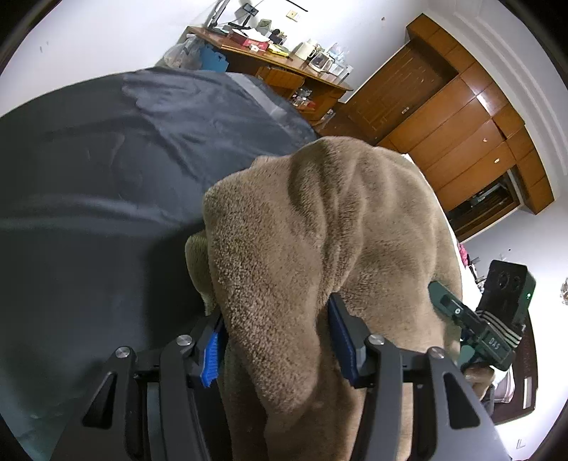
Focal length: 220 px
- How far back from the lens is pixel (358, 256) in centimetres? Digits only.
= 12.0
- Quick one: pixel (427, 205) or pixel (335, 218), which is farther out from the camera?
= pixel (427, 205)
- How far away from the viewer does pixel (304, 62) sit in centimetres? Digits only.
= 147.2
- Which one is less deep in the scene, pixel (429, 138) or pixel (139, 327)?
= pixel (139, 327)
